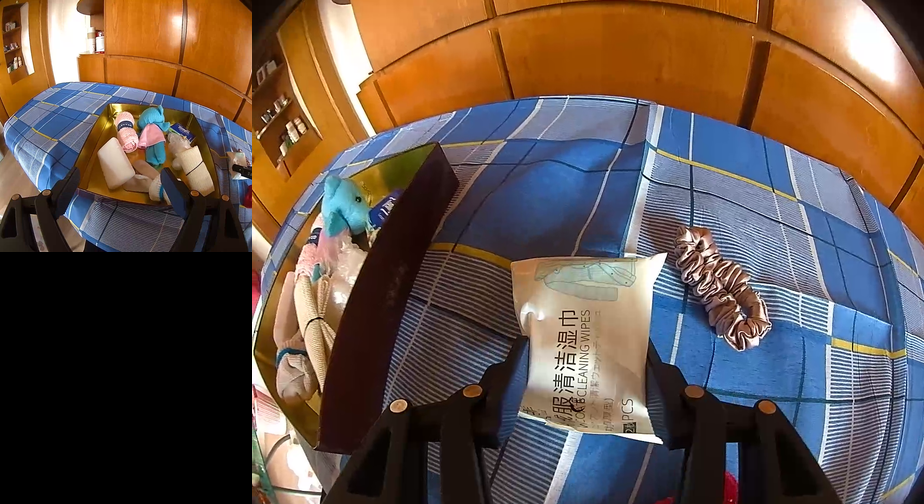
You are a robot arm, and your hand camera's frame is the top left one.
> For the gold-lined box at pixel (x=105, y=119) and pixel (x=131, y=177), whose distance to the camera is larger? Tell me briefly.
The gold-lined box at pixel (x=105, y=119) is farther.
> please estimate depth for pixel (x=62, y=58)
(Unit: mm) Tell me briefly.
It's roughly 1245 mm from the lens.
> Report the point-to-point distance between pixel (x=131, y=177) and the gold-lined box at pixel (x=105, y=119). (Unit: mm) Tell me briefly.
They're about 198 mm apart.
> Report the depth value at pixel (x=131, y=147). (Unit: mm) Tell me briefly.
Roughly 256 mm from the viewpoint.
